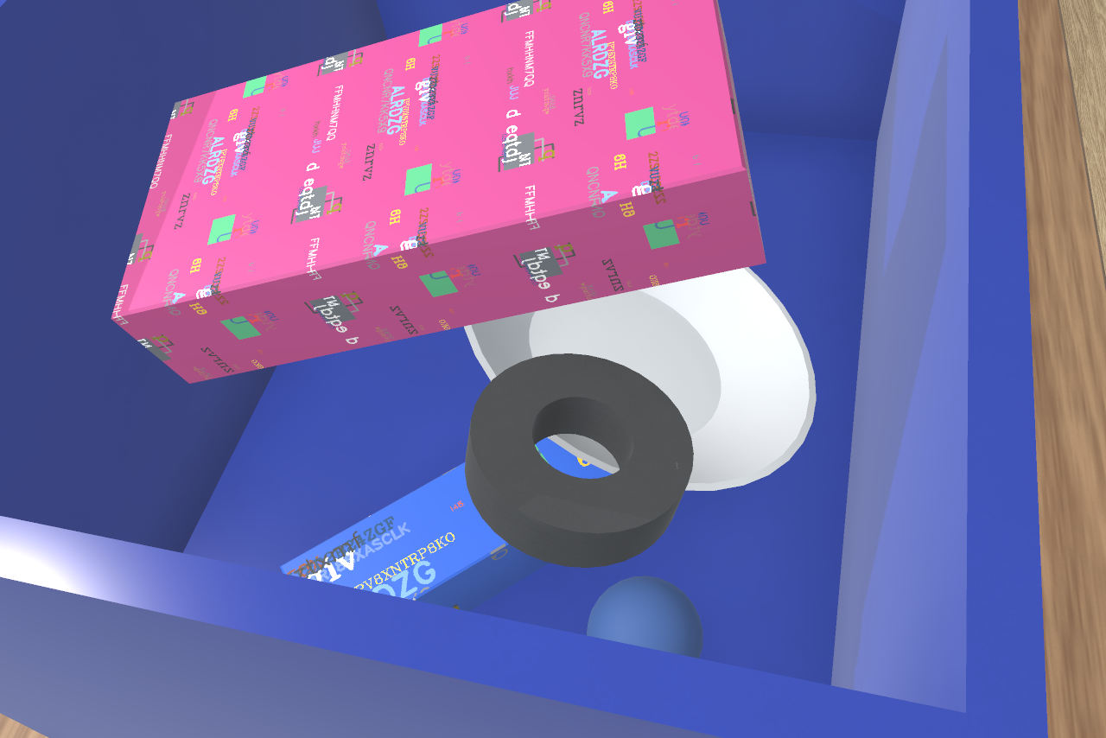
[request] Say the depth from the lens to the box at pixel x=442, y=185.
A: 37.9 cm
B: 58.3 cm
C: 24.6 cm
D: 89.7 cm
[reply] C: 24.6 cm
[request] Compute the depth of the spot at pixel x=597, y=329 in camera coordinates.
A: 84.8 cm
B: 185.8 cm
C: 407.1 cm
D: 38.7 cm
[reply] D: 38.7 cm
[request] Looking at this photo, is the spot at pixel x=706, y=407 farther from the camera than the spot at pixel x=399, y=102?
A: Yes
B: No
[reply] A: Yes
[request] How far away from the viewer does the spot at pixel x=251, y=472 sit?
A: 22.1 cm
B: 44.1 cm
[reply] B: 44.1 cm
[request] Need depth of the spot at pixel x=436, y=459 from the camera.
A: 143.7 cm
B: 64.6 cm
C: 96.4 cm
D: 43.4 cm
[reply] D: 43.4 cm
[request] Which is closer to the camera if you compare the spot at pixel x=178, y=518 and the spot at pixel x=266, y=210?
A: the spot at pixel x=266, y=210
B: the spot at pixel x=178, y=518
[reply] A: the spot at pixel x=266, y=210
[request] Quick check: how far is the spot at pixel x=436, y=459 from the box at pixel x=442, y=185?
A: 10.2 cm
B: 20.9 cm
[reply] B: 20.9 cm
